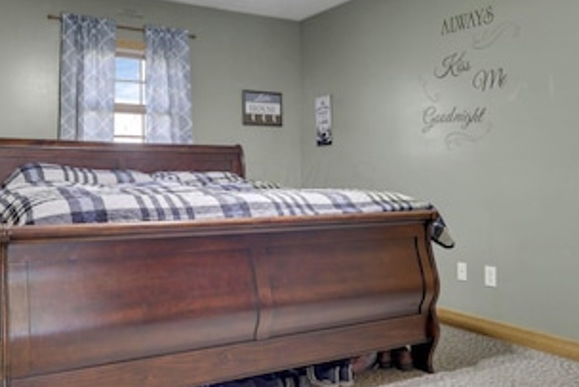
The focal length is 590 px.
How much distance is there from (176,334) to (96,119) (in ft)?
8.10

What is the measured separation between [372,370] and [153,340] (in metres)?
1.24

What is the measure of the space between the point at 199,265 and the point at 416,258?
3.64 feet

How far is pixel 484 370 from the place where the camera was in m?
2.97

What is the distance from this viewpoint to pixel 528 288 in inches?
135

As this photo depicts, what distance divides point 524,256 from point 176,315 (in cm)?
218

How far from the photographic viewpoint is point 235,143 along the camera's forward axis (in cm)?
492

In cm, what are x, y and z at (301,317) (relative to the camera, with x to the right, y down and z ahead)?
(5, 51, 249)

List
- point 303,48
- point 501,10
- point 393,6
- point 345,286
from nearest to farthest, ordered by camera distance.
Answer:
point 345,286, point 501,10, point 393,6, point 303,48

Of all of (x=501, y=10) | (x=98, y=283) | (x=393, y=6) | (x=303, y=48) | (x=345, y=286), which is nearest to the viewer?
(x=98, y=283)

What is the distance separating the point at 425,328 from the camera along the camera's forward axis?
2873mm

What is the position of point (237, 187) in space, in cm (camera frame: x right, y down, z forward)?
(-36, -4, 392)

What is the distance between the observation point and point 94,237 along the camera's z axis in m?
2.05

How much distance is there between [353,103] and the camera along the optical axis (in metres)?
4.69

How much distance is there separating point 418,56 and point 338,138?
1022 mm

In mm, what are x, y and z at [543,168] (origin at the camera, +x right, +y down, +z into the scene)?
(1396, -141, 3366)

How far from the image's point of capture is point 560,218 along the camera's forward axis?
3277mm

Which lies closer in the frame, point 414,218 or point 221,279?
point 221,279

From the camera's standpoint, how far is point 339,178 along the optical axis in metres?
4.85

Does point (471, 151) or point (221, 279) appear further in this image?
point (471, 151)

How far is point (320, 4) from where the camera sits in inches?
189

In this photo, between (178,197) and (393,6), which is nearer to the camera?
(178,197)

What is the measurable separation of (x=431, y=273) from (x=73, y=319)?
5.44 ft
